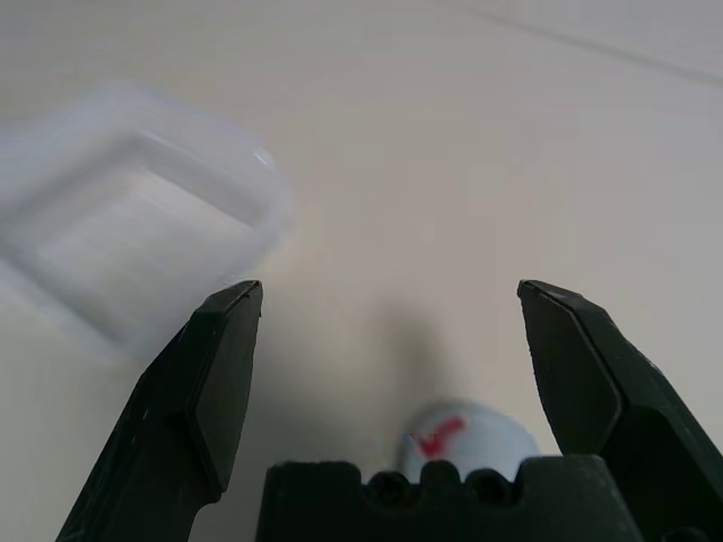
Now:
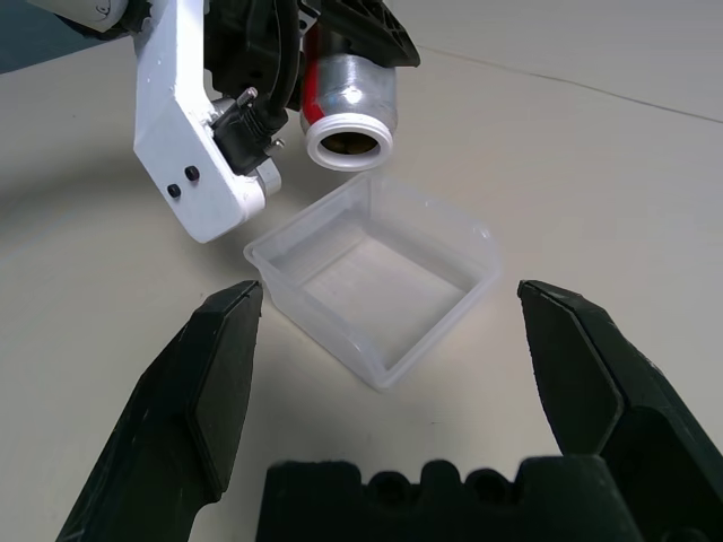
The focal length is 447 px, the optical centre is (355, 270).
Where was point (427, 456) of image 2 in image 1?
hidden
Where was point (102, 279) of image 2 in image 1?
out of view
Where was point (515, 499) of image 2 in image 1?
on the gripper
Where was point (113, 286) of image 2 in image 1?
out of view
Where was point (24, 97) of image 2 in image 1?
out of view
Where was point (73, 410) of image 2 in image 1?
out of view
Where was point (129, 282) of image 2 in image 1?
out of view
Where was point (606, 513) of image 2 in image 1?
on the gripper
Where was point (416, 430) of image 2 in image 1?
hidden
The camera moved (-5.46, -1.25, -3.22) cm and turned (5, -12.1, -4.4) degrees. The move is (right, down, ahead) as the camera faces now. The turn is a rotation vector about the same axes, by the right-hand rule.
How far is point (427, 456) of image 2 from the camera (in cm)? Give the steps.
In image 1: hidden, so can't triangulate
Estimated depth: about 20.8 cm
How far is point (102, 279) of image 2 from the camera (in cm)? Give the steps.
In image 1: out of view, so can't triangulate
Estimated depth: about 31.8 cm
